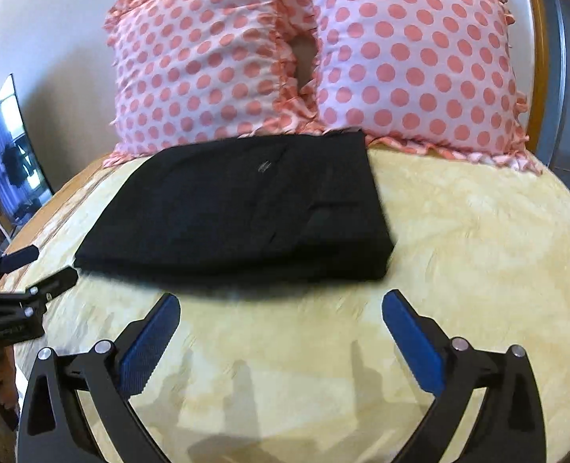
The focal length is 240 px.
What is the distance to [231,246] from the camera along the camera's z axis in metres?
0.16

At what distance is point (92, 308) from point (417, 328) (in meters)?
0.25

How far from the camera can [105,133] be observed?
0.58 metres

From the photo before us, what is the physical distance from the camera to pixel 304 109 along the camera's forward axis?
38.9 centimetres

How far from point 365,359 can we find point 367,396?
0.079 ft

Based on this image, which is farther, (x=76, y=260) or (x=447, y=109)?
(x=447, y=109)

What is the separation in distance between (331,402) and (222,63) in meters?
0.47

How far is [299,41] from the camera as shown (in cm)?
37.0

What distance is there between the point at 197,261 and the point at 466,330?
0.19 m

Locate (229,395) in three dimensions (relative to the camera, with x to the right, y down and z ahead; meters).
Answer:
(-0.032, 0.097, 0.118)

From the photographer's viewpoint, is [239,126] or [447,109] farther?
[239,126]

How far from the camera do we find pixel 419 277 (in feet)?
0.53

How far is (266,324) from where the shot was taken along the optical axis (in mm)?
154

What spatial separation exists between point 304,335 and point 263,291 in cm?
4.6

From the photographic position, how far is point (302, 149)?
27.1 cm

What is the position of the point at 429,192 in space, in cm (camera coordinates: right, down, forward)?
(16.4, -4.3, 24.0)

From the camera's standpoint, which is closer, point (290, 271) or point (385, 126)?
point (290, 271)

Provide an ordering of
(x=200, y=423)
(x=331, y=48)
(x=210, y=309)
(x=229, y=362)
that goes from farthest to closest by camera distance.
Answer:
(x=331, y=48) → (x=210, y=309) → (x=229, y=362) → (x=200, y=423)

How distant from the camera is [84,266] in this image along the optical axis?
19.7 cm

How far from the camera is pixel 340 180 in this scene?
0.704 ft

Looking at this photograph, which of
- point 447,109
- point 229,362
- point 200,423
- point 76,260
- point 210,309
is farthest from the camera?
point 447,109

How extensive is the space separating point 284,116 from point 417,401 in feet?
1.31

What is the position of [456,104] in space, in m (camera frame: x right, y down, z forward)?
(0.254, -0.184, 0.256)
